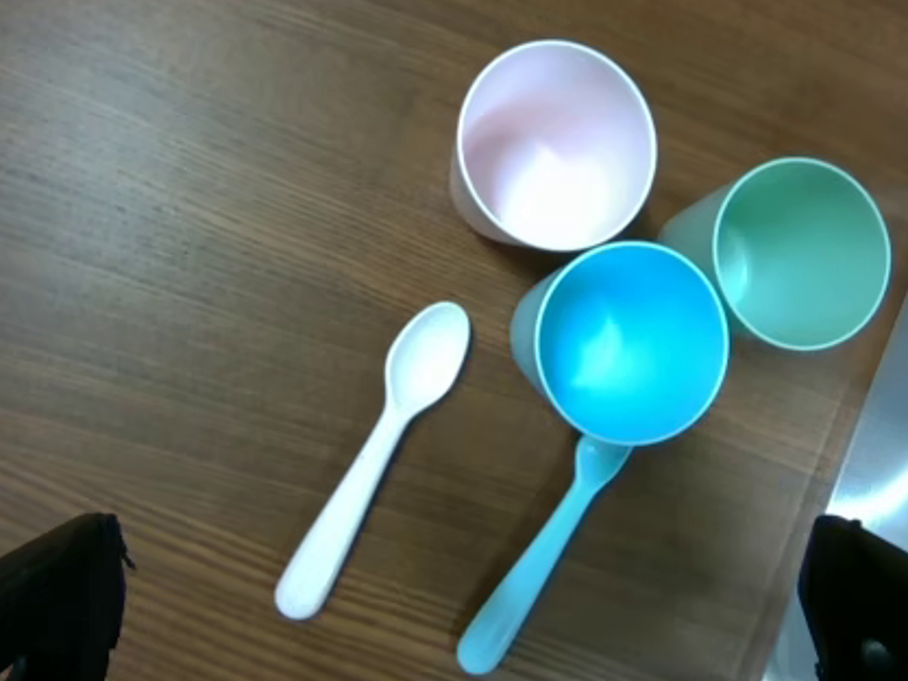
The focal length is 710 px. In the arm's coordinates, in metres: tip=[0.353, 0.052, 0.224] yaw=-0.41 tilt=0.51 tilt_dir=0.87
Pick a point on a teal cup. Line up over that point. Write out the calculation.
Teal cup: pixel (782, 236)
Going straight down, the gripper lands at: (384, 389)
Error right in the image: about 0.185 m
Error up in the image: about 0.074 m
Image right, in the arm's axes = (cos(yaw), sin(yaw)) = (cos(-0.41), sin(-0.41)) = (0.917, -0.399)
Image up, in the arm's axes = (-sin(yaw), cos(yaw)) = (0.399, 0.917)
Move = error right * image right + error up * image up = 0.185 * (0.917, -0.399) + 0.074 * (0.399, 0.917) = (0.199, -0.006) m
Goal = tip + move = (0.353, 0.052) + (0.199, -0.006) = (0.552, 0.046) m
Distance to move = sqrt(0.199^2 + (-0.006)^2) = 0.199 m
Lined up already (within 0.02 m)? 0.199 >= 0.02, so no
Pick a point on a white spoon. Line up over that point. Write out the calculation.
White spoon: pixel (434, 340)
Going straight down, the gripper lands at: (384, 389)
Error right in the image: about 0.023 m
Error up in the image: about 0.023 m
Image right, in the arm's axes = (cos(yaw), sin(yaw)) = (cos(-0.41), sin(-0.41)) = (0.917, -0.399)
Image up, in the arm's axes = (-sin(yaw), cos(yaw)) = (0.399, 0.917)
Move = error right * image right + error up * image up = 0.023 * (0.917, -0.399) + 0.023 * (0.399, 0.917) = (0.030, 0.012) m
Goal = tip + move = (0.353, 0.052) + (0.030, 0.012) = (0.383, 0.064) m
Distance to move = sqrt(0.030^2 + 0.012^2) = 0.032 m
Lined up already (within 0.02 m)? 0.032 >= 0.02, so no
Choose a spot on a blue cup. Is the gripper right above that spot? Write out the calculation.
Blue cup: pixel (619, 329)
Going straight down, the gripper lands at: (384, 389)
Error right in the image: about 0.110 m
Error up in the image: about 0.028 m
Image right, in the arm's axes = (cos(yaw), sin(yaw)) = (cos(-0.41), sin(-0.41)) = (0.917, -0.399)
Image up, in the arm's axes = (-sin(yaw), cos(yaw)) = (0.399, 0.917)
Move = error right * image right + error up * image up = 0.110 * (0.917, -0.399) + 0.028 * (0.399, 0.917) = (0.112, -0.018) m
Goal = tip + move = (0.353, 0.052) + (0.112, -0.018) = (0.465, 0.034) m
Distance to move = sqrt(0.112^2 + (-0.018)^2) = 0.113 m
Lined up (within 0.02 m)? 0.113 >= 0.02, so no
